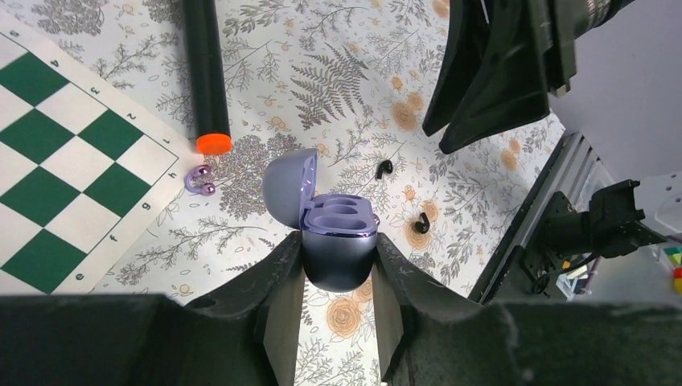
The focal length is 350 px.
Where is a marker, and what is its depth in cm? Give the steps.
Pixel: (202, 38)
Opposite edges: (189, 78), (223, 74)
Size in pixels = sqrt((223 - 189)**2 + (78 - 74)**2) = 34 px
Actual size ~ 3.2 cm
Depth = focal length * actual size / size in pixels = 350 * 3.2 / 34 = 32.9 cm
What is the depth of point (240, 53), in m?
0.402
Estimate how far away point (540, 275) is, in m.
0.522
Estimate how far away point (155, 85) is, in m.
0.344
